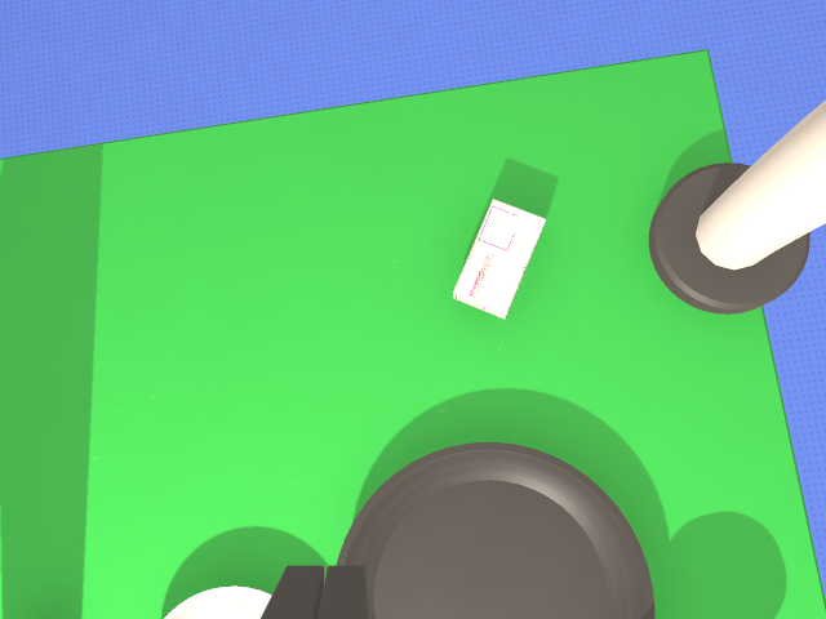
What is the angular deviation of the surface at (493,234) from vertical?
90 deg

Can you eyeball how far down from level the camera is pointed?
79 deg

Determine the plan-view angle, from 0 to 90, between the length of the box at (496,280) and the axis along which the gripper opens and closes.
67 deg

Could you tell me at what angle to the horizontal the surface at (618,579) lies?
37 deg

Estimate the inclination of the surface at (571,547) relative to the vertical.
90 deg

